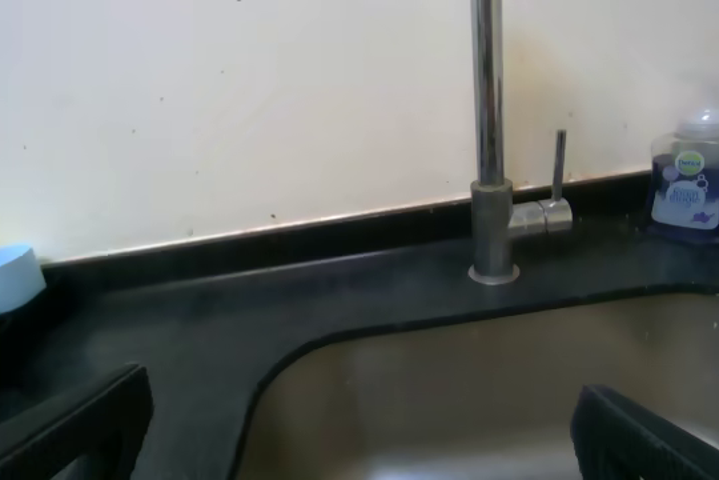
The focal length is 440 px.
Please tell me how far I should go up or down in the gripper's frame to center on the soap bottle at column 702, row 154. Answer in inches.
1.5 in down
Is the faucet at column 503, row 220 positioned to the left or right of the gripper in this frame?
right
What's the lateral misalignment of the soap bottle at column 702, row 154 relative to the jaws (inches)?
12.0 in right
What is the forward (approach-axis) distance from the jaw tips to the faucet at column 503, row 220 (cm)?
28.8 cm
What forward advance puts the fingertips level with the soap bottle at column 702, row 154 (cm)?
32.3 cm
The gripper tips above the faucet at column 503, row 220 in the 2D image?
no
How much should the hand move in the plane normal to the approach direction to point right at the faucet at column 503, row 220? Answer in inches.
4.8 in right and 3.6 in down
